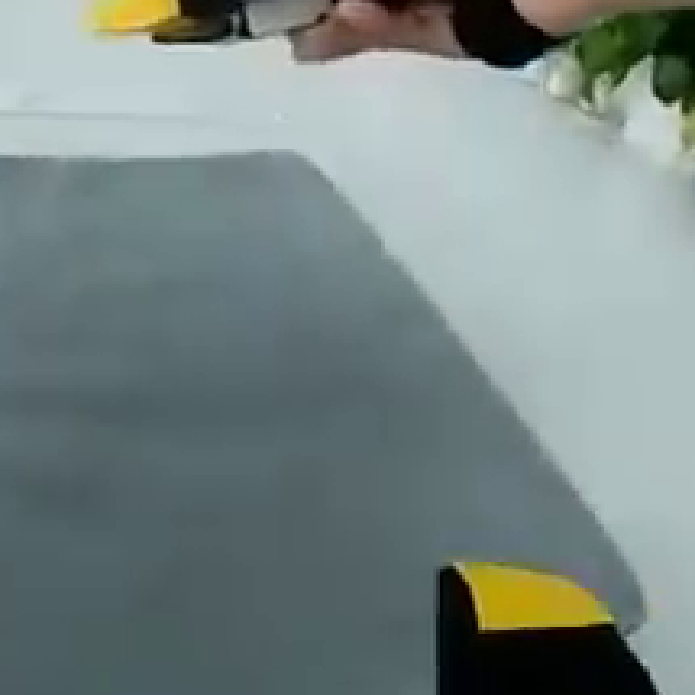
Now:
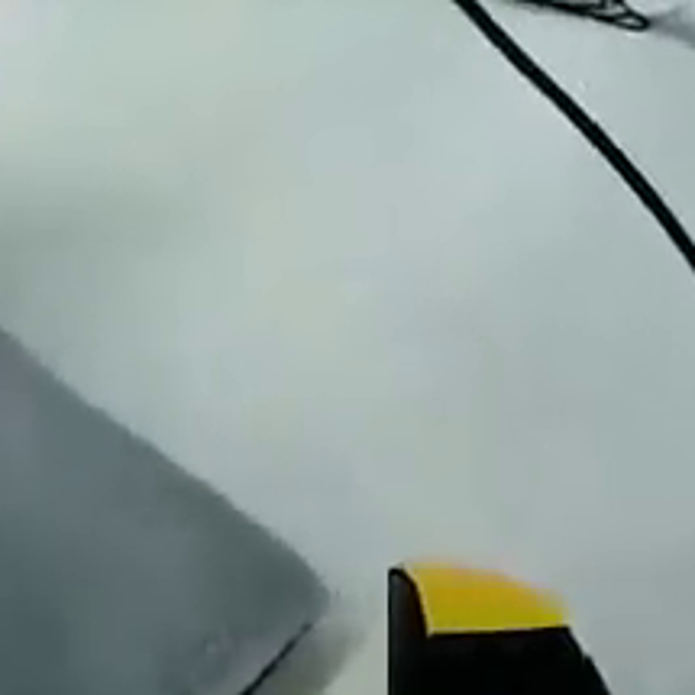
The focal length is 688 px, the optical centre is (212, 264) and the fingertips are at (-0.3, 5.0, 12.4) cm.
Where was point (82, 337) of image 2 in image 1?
[517, 396]
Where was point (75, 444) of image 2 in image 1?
[519, 466]
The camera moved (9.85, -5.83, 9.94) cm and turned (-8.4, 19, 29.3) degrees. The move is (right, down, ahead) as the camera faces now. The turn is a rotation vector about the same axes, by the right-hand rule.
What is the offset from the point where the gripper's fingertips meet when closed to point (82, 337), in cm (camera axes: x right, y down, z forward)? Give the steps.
Same point in image 1: (517, 396)
Lens distortion: too large to triangulate
Depth ≈ 23.6 cm
Right of the camera = (x − centre x) × depth / focal length = (82 − 212) × 23.6 / 688 = -4.5 cm
Down from the camera = (y − centre y) × depth / focal length = (337 − 264) × 23.6 / 688 = 2.5 cm
From the fingertips = (right, down, depth) − fingertips = (-4.5, 2.5, 23.6) − (-0.3, 5.0, 12.4) = (-4.2, -2.5, 11.2) cm
Between the fingers? no
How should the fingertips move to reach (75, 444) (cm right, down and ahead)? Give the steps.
Same point in image 1: (519, 466)
Lens distortion: too large to triangulate
Depth ≈ 20.0 cm
Right of the camera ≈ -4.1 cm
Down from the camera ≈ 5.4 cm
From the fingertips = (right, down, depth) − fingertips = (-4.1, 5.4, 20.0) − (-0.3, 5.0, 12.4) = (-3.8, 0.4, 7.6) cm
Between the fingers? no
